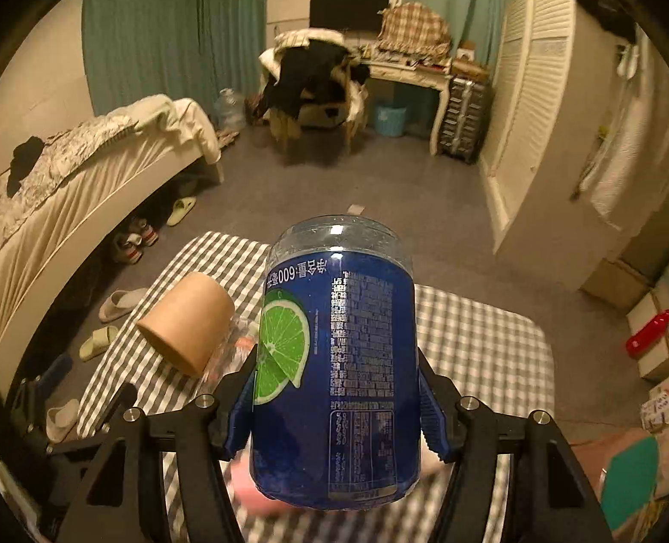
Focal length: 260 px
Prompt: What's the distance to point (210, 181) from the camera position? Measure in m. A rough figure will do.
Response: Approximately 1.49 metres

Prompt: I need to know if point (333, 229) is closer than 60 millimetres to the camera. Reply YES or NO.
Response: NO

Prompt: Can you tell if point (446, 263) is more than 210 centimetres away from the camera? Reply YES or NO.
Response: NO

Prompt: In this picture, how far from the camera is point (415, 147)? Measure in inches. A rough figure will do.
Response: Approximately 76 inches

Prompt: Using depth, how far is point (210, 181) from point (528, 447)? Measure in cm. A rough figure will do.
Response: Approximately 179 centimetres

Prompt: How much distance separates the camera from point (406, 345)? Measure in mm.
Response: Approximately 91 millimetres

